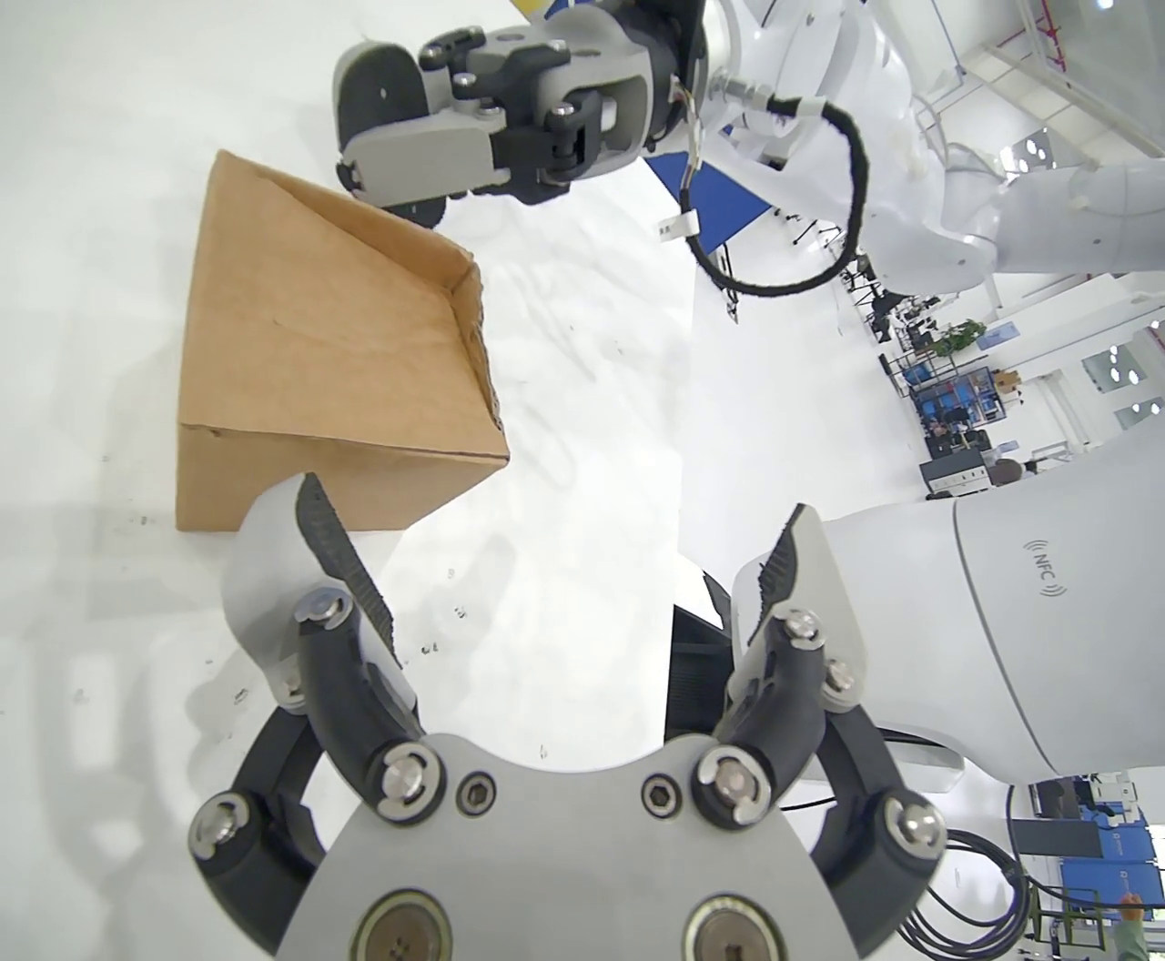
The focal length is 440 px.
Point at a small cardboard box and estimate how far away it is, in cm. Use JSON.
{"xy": [333, 351], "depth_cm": 11.5}
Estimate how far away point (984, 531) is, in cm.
29.1
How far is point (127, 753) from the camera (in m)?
0.11
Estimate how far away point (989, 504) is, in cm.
30.8
